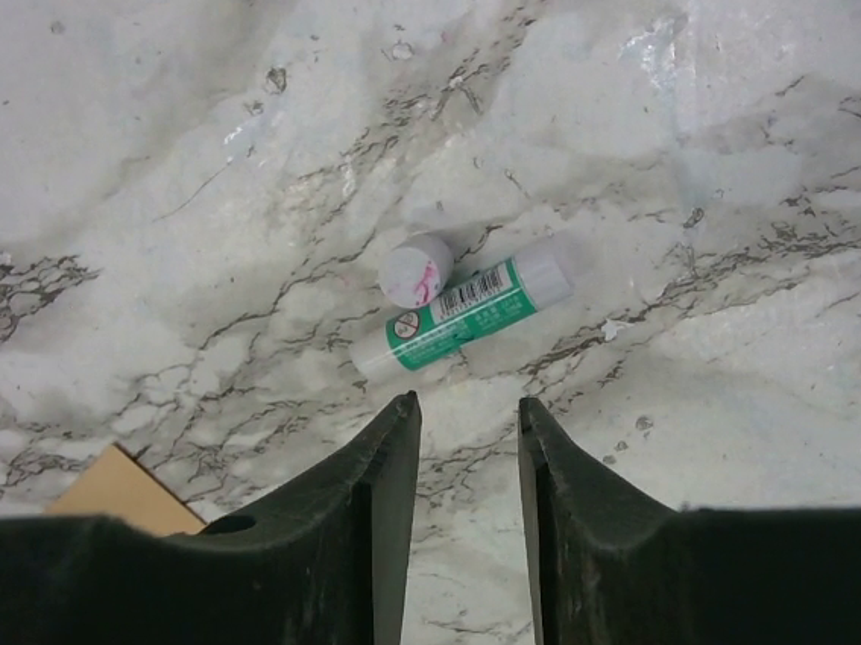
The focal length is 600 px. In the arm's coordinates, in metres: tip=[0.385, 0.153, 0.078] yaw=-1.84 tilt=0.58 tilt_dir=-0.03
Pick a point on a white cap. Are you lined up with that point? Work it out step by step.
White cap: at (416, 269)
Spot straight below the gripper: (502, 337)
Gap right in the image ≈ -0.022 m
Gap up in the image ≈ 0.028 m
Image right, in the arm's axes = (cos(yaw), sin(yaw)) = (cos(-1.84), sin(-1.84)) = (-0.266, -0.964)
Image up, in the arm's axes = (-sin(yaw), cos(yaw)) = (0.964, -0.266)
Move = gap right × image right + gap up × image up = -0.022 × (-0.266, -0.964) + 0.028 × (0.964, -0.266) = (0.033, 0.014) m
Goal = tip + move = (0.385, 0.153) + (0.033, 0.014) = (0.418, 0.167) m
Length of the move = √(0.033² + 0.014²) = 0.036 m
Lined up (within 0.02 m)? 0.036 ≥ 0.02, so no
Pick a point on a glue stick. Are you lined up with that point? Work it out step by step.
Glue stick: at (532, 281)
Spot straight below the gripper: (502, 337)
Gap right in the image ≈ 0.012 m
Gap up in the image ≈ 0.024 m
Image right, in the arm's axes = (cos(yaw), sin(yaw)) = (cos(-1.84), sin(-1.84)) = (-0.266, -0.964)
Image up, in the arm's axes = (-sin(yaw), cos(yaw)) = (0.964, -0.266)
Move = gap right × image right + gap up × image up = 0.012 × (-0.266, -0.964) + 0.024 × (0.964, -0.266) = (0.020, -0.018) m
Goal = tip + move = (0.385, 0.153) + (0.020, -0.018) = (0.405, 0.135) m
Length of the move = √(0.020² + (-0.018)²) = 0.027 m
Lined up (within 0.02 m)? 0.027 ≥ 0.02, so no
